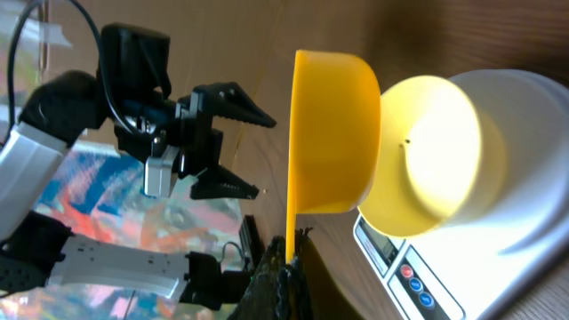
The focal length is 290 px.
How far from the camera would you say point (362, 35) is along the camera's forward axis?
1.438ft

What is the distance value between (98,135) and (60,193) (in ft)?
0.874

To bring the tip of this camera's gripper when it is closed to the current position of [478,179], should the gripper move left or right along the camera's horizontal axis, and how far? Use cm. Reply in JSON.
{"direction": "right", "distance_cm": 11.2}

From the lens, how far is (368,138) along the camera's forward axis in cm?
9.2

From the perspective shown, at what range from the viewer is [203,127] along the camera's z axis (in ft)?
1.064

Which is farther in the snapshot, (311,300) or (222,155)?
(222,155)

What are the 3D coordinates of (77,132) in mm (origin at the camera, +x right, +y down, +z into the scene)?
(-236, -31, 330)

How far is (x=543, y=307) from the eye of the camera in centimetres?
18.6

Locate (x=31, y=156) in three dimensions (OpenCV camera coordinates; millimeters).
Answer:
(-290, -2, 331)

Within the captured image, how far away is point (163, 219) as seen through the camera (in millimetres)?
1129

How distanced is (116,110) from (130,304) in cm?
106.3

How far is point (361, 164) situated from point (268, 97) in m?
0.747

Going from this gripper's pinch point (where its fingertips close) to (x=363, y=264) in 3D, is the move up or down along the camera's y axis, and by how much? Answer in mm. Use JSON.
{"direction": "down", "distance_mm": 92}

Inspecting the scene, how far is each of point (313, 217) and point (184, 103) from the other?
27.3cm

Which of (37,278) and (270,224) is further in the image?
(270,224)

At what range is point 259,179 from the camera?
753 mm

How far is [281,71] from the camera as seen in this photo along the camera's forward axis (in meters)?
0.751

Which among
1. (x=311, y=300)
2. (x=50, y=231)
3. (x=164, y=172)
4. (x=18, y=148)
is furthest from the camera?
(x=50, y=231)

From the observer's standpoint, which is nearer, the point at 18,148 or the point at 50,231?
the point at 18,148

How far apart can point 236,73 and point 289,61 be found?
0.261m

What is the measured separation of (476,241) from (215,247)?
1171 millimetres

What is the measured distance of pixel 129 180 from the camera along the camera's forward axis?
3.377 feet

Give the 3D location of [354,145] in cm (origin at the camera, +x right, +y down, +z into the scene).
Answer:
(2.3, -0.4, 9.1)

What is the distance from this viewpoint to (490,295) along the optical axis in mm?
196

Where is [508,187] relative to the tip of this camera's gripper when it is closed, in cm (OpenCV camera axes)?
(14.5, -1.7, 8.8)

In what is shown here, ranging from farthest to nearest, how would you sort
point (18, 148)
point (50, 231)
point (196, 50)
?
point (196, 50), point (50, 231), point (18, 148)

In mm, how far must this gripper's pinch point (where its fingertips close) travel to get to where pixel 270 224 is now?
544
